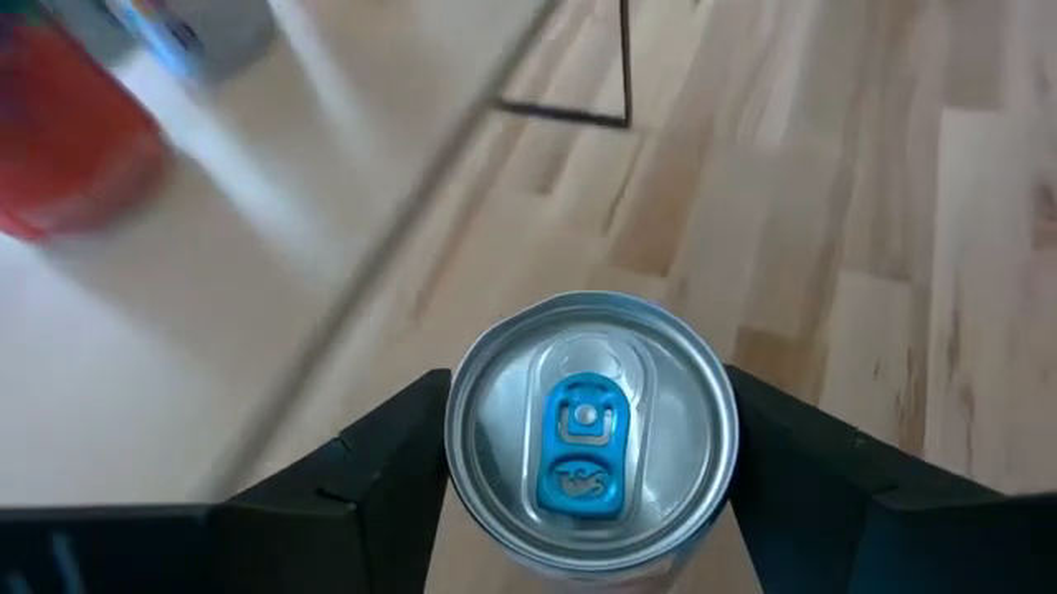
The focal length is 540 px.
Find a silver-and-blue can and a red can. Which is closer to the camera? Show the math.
Silver-and-blue can: pixel (592, 426), depth ~ 8.7 cm
Red can: pixel (86, 157), depth ~ 17.4 cm
Depths: 8.7 < 17.4
Closer to the camera: silver-and-blue can
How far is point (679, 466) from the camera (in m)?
0.084
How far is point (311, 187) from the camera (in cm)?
18.7
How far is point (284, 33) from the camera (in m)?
0.249
